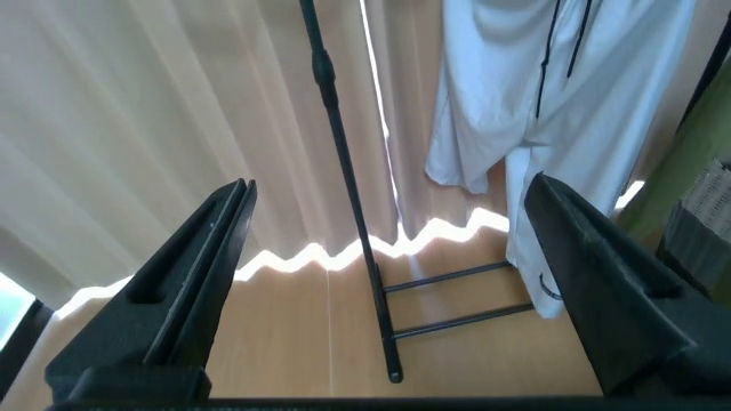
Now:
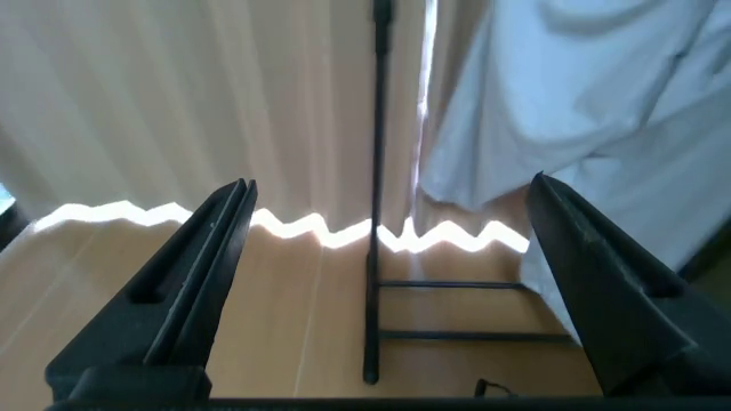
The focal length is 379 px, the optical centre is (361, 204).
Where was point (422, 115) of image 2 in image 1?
[384, 135]
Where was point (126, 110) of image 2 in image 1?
[121, 191]
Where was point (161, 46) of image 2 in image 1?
[141, 130]
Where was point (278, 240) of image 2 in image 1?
[285, 275]
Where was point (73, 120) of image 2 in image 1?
[76, 211]
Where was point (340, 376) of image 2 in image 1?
[368, 380]
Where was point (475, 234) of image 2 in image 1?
[463, 225]
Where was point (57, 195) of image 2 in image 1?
[70, 281]
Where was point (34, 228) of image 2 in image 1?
[59, 317]
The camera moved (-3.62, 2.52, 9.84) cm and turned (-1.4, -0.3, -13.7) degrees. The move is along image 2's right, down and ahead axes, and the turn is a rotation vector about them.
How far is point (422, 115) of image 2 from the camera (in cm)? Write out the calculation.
Match in image 1: (384, 135)
Lens distortion: small
Without the rotation = (384, 135) rotated by (1.4, 0.3, 13.7) degrees = (403, 133)
Shift in x = 403 - 422 = -19 px
Pixels from centre = 403 - 361 = 42 px
Depth = (focal length * move right - pixels from centre * move ahead) / shift = (379 * (-3.62) - 42 * 9.84) / (-19) = (-1371.98 - 413.28) / (-19) = -1785.26 / (-19) = 94.0 cm
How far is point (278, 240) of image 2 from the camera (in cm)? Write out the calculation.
Match in image 1: (285, 275)
Lens distortion: small
Without the rotation = (285, 275) rotated by (1.4, 0.3, 13.7) degrees = (274, 246)
Shift in y = 246 - 240 = 6 px, too small to triangulate
Estimated depth ≈ 129.9 cm
